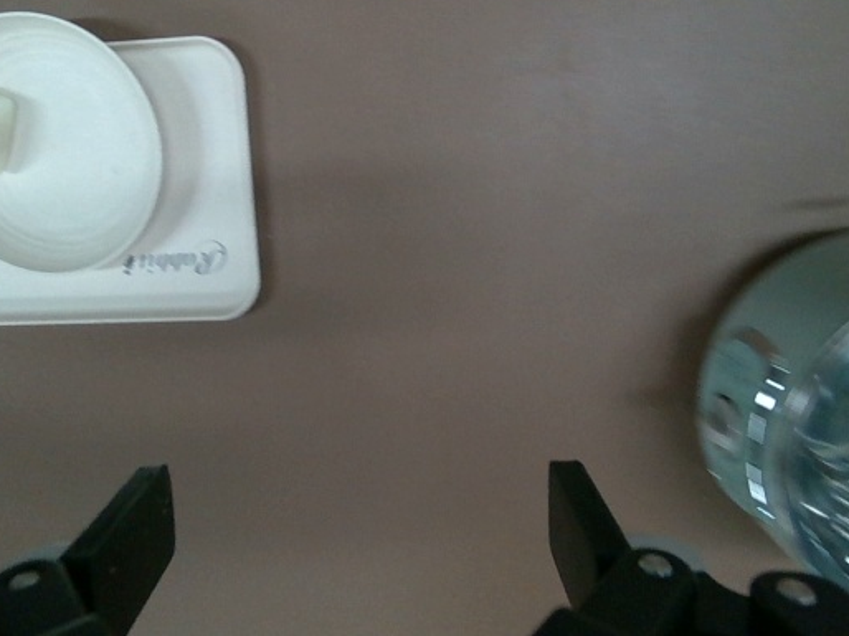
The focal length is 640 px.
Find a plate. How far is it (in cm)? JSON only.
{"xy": [71, 202], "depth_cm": 51.7}
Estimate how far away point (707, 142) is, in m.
0.471
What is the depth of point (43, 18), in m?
0.471
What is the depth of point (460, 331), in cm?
51.1
